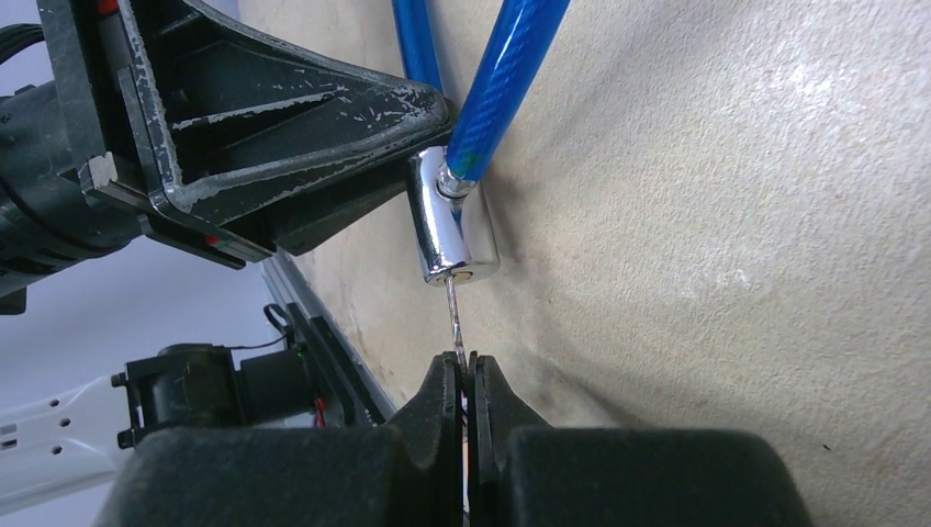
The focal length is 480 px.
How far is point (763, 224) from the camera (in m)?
0.09
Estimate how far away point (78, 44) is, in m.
0.14
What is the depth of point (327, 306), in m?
0.41
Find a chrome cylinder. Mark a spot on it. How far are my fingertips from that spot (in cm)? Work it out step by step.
Where the fingertips would meet: at (468, 354), depth ≈ 14.8 cm
Chrome cylinder: at (457, 246), depth ≈ 14.0 cm
Ahead = object depth - fingertip depth = 14.0 - 14.8 = -0.8 cm
Right of the fingertips ≈ -0.3 cm
Down from the fingertips ≈ -3.3 cm
Distance = √(ahead² + right² + down²) = √((-0.8)² + (-0.3)² + (-3.3)²) = 3.4 cm
